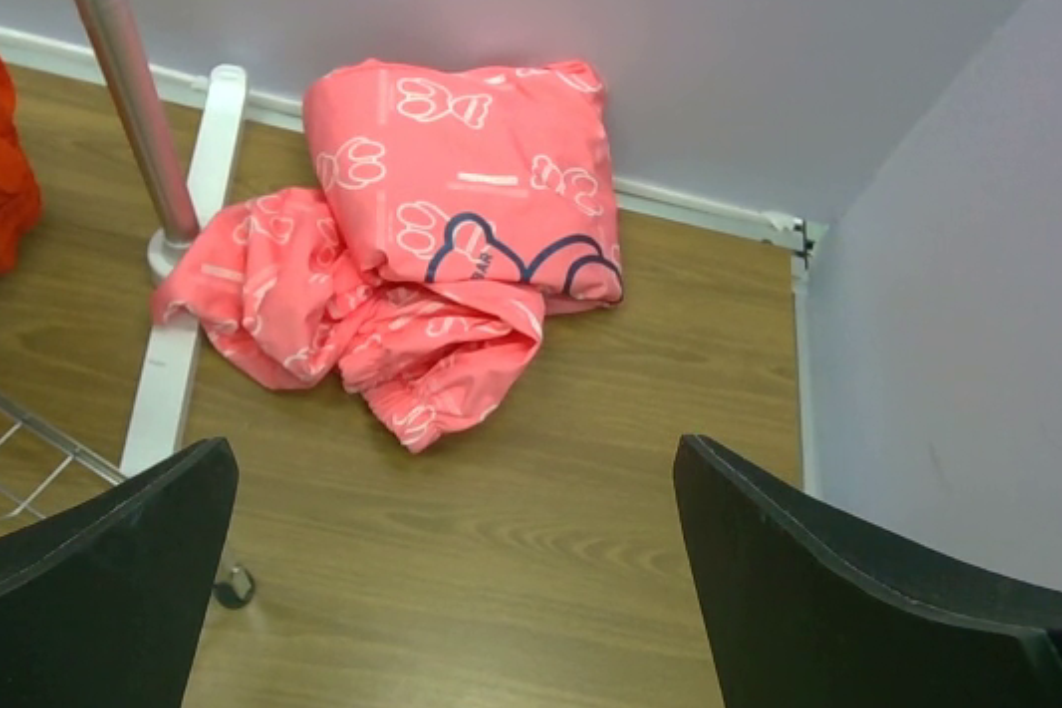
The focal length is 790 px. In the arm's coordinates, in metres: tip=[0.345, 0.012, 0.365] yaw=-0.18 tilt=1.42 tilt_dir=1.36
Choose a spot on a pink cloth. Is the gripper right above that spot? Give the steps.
Pink cloth: at (461, 220)
Going straight down, the gripper lands at: (375, 702)
Offset right in the image ≈ 0.037 m
Offset up in the image ≈ 0.291 m
Image right, in the arm's axes = (cos(yaw), sin(yaw)) = (cos(-0.18), sin(-0.18)) = (0.984, -0.179)
Image up, in the arm's axes = (-sin(yaw), cos(yaw)) = (0.179, 0.984)
Move = offset right × image right + offset up × image up = 0.037 × (0.984, -0.179) + 0.291 × (0.179, 0.984) = (0.088, 0.280) m
Goal = tip + move = (0.345, 0.012) + (0.088, 0.280) = (0.433, 0.292) m
Distance to move = √(0.088² + 0.280²) = 0.294 m
Lined up (within 0.02 m)? 0.294 ≥ 0.02, so no
